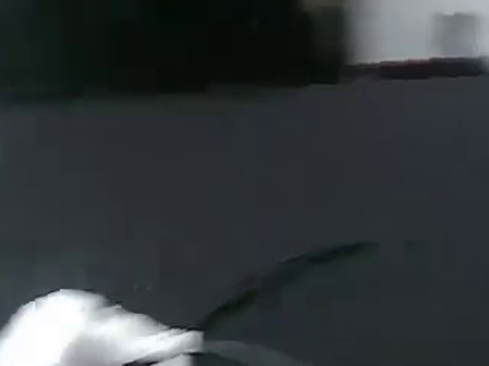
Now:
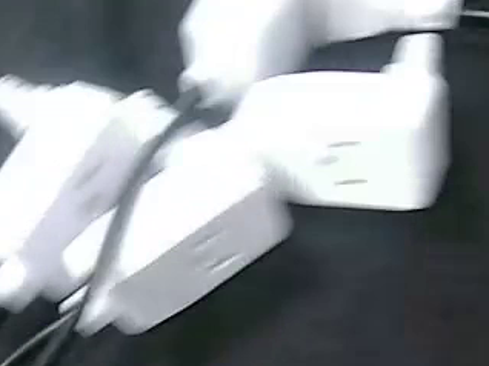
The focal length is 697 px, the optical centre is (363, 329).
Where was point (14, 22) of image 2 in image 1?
out of view
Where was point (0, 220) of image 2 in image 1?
out of view
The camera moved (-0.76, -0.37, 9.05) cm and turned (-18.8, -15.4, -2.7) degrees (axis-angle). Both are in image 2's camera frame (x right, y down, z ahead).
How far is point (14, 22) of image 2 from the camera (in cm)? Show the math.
Match in image 1: out of view, so can't triangulate
Depth ≈ 24.9 cm
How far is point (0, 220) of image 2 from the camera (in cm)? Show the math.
Match in image 1: out of view, so can't triangulate
Depth ≈ 18.7 cm
